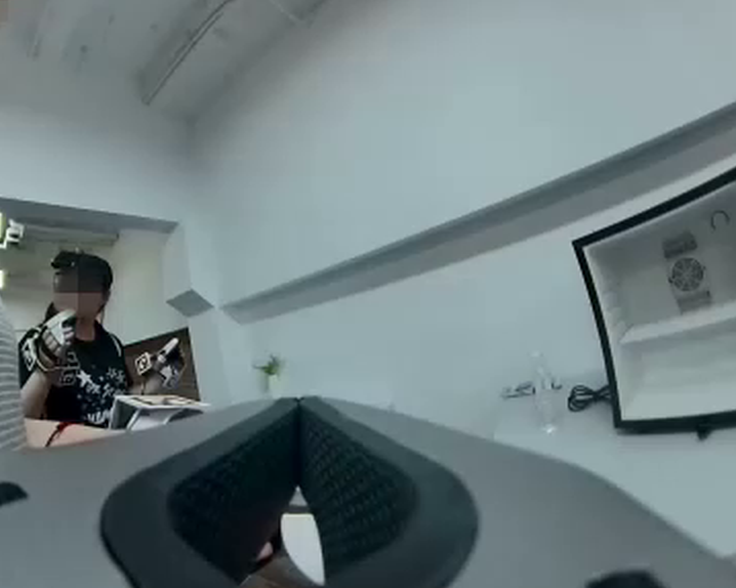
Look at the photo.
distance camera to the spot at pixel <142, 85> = 1.63 m
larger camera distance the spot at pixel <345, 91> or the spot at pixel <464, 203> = the spot at pixel <345, 91>
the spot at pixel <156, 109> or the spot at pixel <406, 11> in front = the spot at pixel <406, 11>
